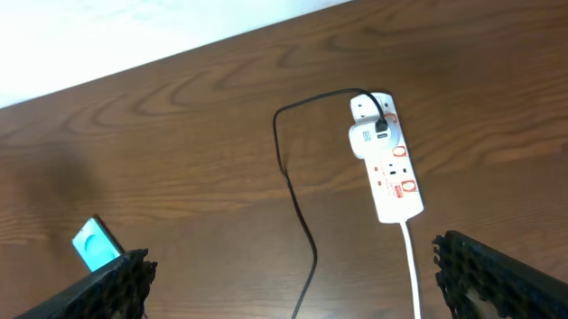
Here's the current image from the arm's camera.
Estimate the real-world distance between the white wall at <130, 32> and pixel <453, 122>.
Options: 16.3 inches | 23.7 inches
23.7 inches
Estimate the real-world distance between pixel <281, 229> and pixel <259, 29>.
Options: 4.5 inches | 29.1 inches | 15.7 inches | 8.4 inches
15.7 inches
Estimate the real-world distance between pixel <365, 208> and pixel <342, 41>.
Options: 20.7 inches | 12.1 inches
12.1 inches
Estimate the real-world distance between pixel <29, 198> and pixel <303, 123>.
Options: 24.9 inches | 12.4 inches
24.9 inches
Guess how far the white wall at <130, 32> is from the lens.
Options: 13.5 inches | 22.0 inches
22.0 inches
what depth is pixel <365, 208> at
Options: 18.1 inches | 8.7 inches | 37.7 inches | 4.2 inches
18.1 inches
